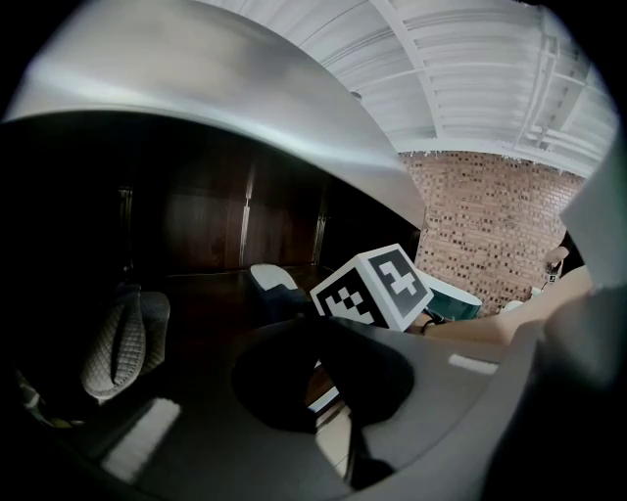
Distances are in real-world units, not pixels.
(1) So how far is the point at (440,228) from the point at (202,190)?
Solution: Around 250.5 centimeters, point to point.
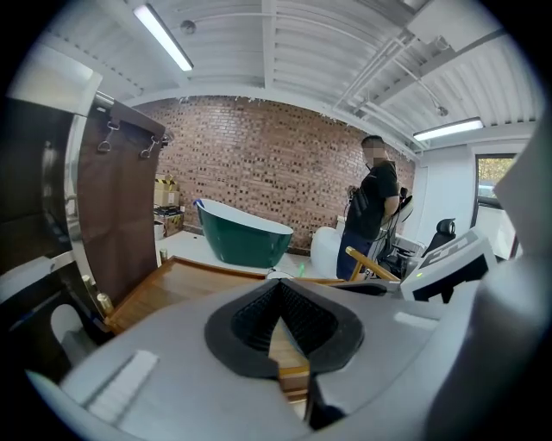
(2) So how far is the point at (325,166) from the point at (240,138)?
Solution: Around 143.3 centimeters, point to point.
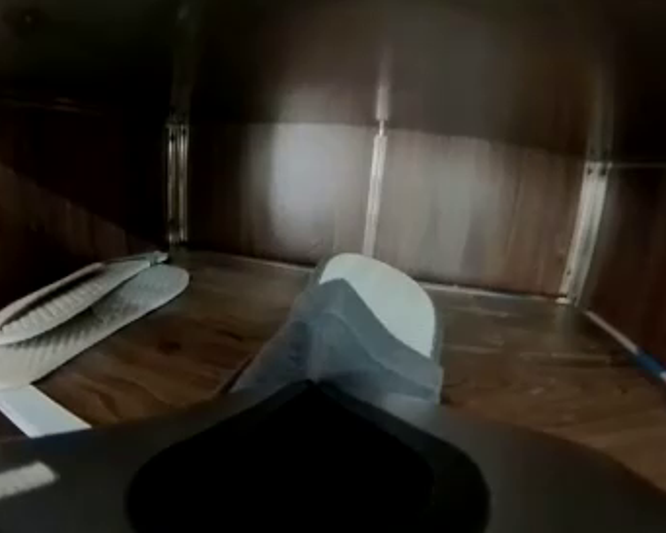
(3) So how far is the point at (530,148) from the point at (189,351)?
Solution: Around 51.9 centimeters, point to point.
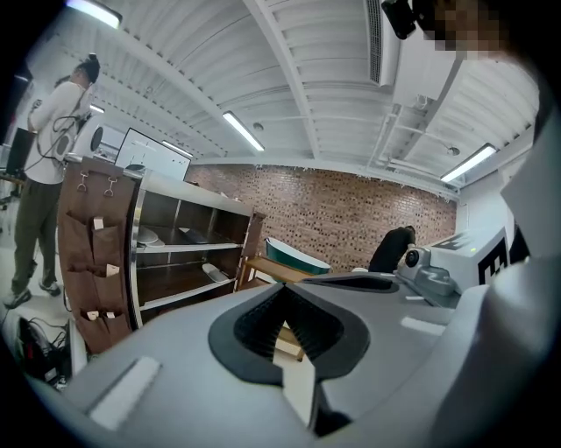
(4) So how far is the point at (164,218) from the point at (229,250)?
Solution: Around 55.8 centimeters, point to point.
